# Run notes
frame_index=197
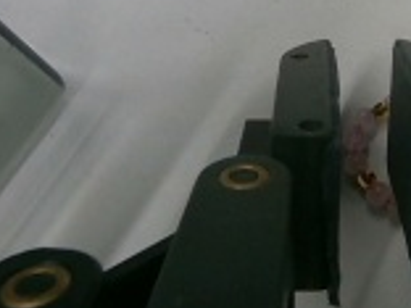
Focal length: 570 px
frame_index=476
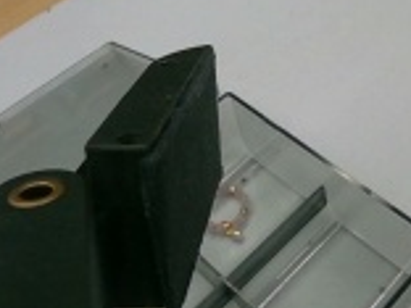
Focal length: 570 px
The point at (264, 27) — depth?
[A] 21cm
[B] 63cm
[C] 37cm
C
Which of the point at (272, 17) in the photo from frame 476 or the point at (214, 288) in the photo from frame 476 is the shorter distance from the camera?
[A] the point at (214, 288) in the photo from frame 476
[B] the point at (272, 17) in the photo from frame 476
A
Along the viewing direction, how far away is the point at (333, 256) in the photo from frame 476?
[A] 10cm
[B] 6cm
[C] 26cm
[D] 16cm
C
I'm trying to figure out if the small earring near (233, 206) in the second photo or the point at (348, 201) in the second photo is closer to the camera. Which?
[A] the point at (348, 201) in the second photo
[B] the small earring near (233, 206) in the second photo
A
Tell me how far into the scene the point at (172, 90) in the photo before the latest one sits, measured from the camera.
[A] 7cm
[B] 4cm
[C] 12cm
C
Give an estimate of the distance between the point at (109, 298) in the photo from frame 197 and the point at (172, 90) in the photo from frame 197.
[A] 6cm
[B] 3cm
A
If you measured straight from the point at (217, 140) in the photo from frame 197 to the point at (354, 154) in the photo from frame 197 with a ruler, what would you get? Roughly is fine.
3cm.
